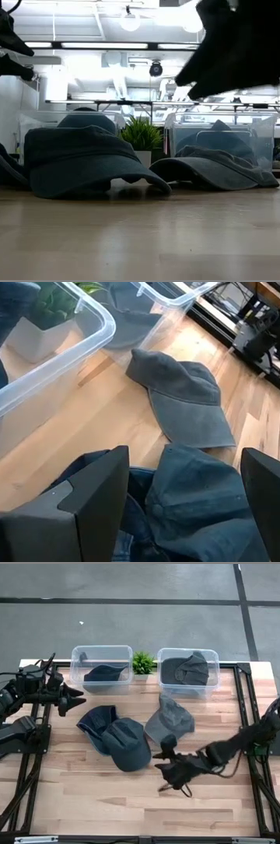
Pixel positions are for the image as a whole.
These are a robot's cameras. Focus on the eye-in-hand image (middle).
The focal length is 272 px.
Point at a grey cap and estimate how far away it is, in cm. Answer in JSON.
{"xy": [184, 398], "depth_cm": 44.0}
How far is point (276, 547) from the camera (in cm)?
8.2
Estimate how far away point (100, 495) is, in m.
0.07
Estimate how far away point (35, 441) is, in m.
0.31
